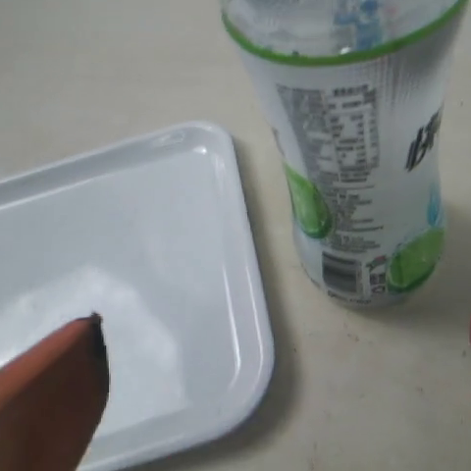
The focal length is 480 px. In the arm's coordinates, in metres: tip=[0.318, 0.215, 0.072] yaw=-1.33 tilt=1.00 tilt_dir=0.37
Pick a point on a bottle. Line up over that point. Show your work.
Bottle: pixel (348, 74)
Where the gripper would land: (338, 439)
Error right in the image ≈ 0.019 m
Error up in the image ≈ 0.059 m
Image right, in the arm's axes = (cos(yaw), sin(yaw)) = (cos(-1.33), sin(-1.33)) = (0.238, -0.971)
Image up, in the arm's axes = (-sin(yaw), cos(yaw)) = (0.971, 0.238)
Move = error right × image right + error up × image up = 0.019 × (0.238, -0.971) + 0.059 × (0.971, 0.238) = (0.062, -0.004) m
Goal = tip + move = (0.318, 0.215) + (0.062, -0.004) = (0.380, 0.211) m
Distance to move = √(0.062² + (-0.004)²) = 0.062 m
Lined up to begin with (within 0.02 m)? 0.062 ≥ 0.02, so no
